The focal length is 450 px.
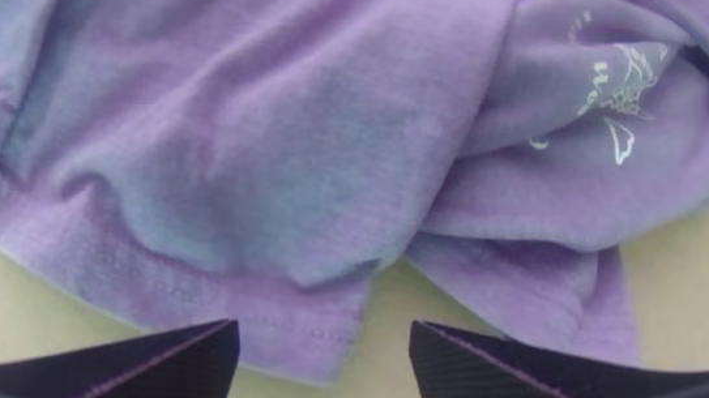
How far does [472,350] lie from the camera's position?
73mm

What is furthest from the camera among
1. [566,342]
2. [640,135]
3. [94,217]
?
[640,135]

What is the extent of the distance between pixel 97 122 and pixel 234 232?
0.183ft

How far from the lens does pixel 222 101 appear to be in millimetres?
116

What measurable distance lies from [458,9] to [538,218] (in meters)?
0.07

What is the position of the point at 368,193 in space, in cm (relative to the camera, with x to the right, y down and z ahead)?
(0.4, -0.1, 11.5)

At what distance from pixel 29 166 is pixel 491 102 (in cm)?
14.0

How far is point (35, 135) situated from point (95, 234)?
42 millimetres

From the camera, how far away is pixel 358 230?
4.56 inches

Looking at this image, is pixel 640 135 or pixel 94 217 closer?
pixel 94 217

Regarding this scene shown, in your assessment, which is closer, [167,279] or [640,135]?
[167,279]

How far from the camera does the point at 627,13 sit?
0.13 meters

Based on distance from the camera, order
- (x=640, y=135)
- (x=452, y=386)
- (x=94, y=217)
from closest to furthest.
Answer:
1. (x=452, y=386)
2. (x=94, y=217)
3. (x=640, y=135)

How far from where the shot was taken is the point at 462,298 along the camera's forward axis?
13.6cm

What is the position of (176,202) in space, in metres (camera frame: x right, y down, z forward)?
(-0.046, 0.001, 0.110)

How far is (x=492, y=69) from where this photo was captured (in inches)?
4.59

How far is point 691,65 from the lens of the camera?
0.619 ft

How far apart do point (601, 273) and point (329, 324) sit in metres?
0.10

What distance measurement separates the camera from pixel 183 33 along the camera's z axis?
0.407 feet

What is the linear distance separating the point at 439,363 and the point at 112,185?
3.70 inches

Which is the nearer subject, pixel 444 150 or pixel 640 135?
pixel 444 150

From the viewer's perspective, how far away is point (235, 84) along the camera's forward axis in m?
0.12

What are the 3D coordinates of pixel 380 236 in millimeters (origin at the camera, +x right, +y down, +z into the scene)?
(7, 10, 115)
